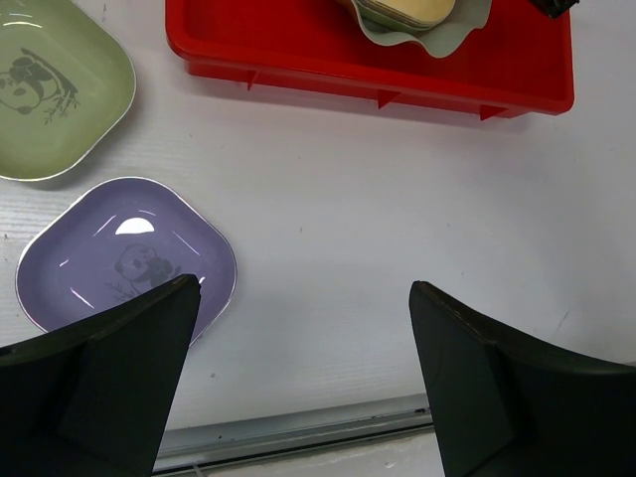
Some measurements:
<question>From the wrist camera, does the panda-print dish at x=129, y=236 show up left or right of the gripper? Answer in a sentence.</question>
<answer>For alignment with the panda-print dish at x=129, y=236, the direction of travel is left.</answer>
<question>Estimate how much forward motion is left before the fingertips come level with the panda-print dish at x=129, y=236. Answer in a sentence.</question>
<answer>Along where the gripper points, the separation between its tips and the panda-print dish at x=129, y=236 is 13.7cm.</answer>
